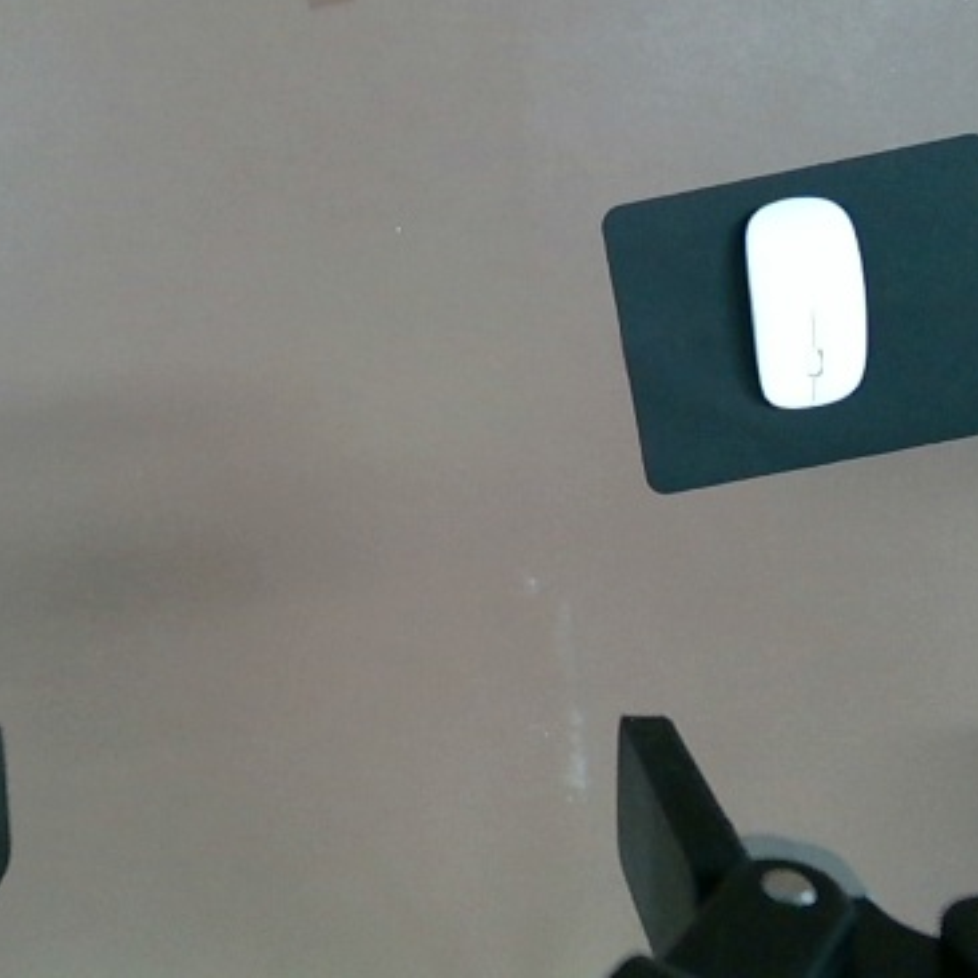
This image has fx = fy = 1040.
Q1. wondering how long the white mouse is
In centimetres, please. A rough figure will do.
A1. 11

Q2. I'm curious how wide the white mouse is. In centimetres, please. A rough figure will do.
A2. 6

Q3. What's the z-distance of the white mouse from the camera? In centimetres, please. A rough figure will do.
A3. 54

